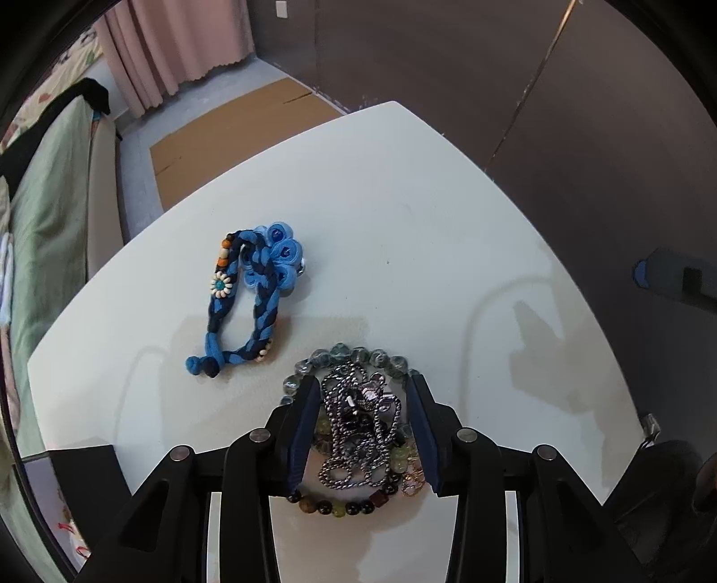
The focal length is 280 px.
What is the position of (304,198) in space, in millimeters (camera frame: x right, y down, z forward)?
(-35, -70, 159)

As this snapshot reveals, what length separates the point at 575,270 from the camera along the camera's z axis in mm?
449

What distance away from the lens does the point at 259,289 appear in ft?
0.420

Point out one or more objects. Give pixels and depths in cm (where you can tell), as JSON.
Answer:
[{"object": "braided blue cord bracelet", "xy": [251, 292]}, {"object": "white table", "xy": [403, 215], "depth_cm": 15.7}, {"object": "ring-shaped multicolour bead bracelet", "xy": [345, 505]}, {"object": "tangled silver metal chain", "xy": [360, 431]}]

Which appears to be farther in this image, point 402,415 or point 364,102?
point 364,102

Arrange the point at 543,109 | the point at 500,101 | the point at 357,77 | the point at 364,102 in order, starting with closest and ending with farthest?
the point at 543,109
the point at 500,101
the point at 357,77
the point at 364,102

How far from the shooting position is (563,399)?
0.428ft

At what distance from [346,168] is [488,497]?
0.610 feet

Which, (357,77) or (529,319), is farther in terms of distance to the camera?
(357,77)

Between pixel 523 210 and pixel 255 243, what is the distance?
58.0 centimetres

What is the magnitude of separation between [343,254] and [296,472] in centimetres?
11.2

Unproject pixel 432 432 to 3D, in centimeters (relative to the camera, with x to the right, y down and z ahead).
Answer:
(2.3, 3.9, 8.1)

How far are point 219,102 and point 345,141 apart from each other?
1182 mm

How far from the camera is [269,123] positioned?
767 mm

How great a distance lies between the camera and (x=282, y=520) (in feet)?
0.363

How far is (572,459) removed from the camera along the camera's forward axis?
12.0 cm

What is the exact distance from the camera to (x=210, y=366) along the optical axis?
0.397 feet

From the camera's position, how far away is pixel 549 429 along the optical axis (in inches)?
4.97
